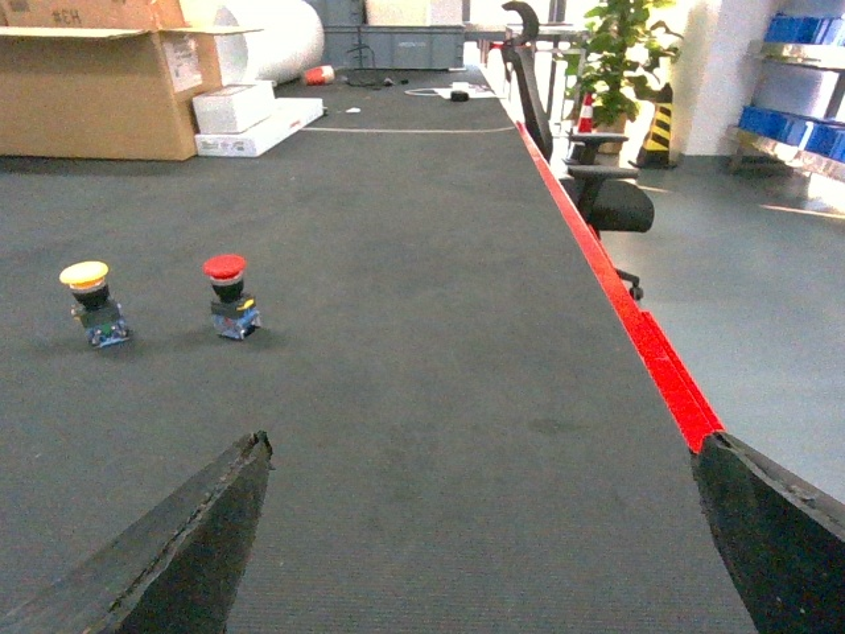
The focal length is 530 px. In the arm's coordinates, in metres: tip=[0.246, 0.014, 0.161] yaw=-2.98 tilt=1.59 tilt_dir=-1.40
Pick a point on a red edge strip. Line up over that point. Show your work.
Red edge strip: at (696, 419)
Where the gripper would land: below the picture
Offset right in the picture ≈ 0.205 m
Offset up in the picture ≈ 0.276 m
Picture right, in the arm's axes = (cos(yaw), sin(yaw)) = (cos(-2.98), sin(-2.98)) = (-0.987, -0.161)
Picture up, in the arm's axes = (-sin(yaw), cos(yaw)) = (0.161, -0.987)
Move = offset right · picture right + offset up · picture up = 0.205 · (-0.987, -0.161) + 0.276 · (0.161, -0.987) = (-0.158, -0.305) m
New position = tip + move = (0.246, 0.014) + (-0.158, -0.305) = (0.088, -0.291) m
Distance to move = √((-0.158)² + (-0.305)²) = 0.343 m
Lined up to begin with (within 0.02 m)? 0.343 ≥ 0.02, so no
